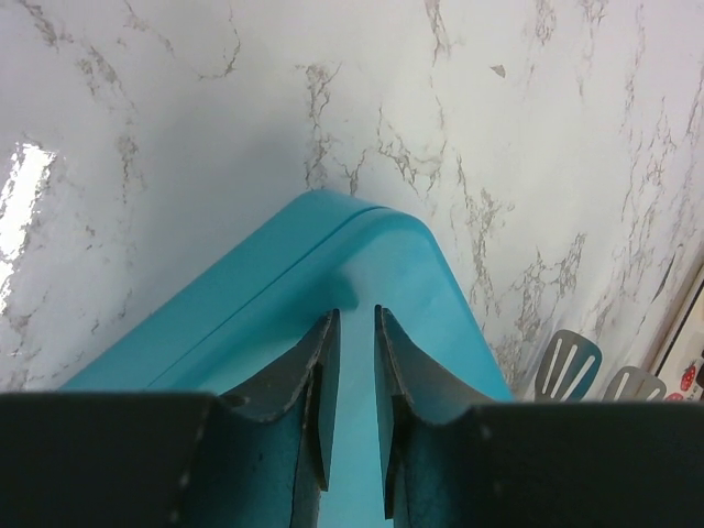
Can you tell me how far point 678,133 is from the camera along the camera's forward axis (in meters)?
0.35

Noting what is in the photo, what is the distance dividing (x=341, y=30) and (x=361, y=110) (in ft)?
0.12

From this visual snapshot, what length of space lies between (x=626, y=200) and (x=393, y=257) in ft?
0.91

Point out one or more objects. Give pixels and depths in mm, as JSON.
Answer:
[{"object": "lid", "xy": [407, 286], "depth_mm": 164}]

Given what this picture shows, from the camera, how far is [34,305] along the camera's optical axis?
0.16m

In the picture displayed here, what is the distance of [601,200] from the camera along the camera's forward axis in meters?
0.32

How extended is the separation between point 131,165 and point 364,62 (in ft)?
0.37

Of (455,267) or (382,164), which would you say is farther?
(455,267)

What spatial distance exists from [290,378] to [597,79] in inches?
11.87

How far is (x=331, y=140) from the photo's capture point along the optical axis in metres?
0.20

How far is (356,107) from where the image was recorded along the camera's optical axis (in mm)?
206

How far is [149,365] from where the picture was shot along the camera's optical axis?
0.491ft

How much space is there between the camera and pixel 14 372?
166 millimetres

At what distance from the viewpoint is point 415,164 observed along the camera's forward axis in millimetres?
231

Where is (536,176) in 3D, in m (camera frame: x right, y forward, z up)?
(0.116, 0.281, 0.058)

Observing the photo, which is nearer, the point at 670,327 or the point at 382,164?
the point at 382,164

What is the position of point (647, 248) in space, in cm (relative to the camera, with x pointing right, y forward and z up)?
(25.5, 37.7, 1.6)
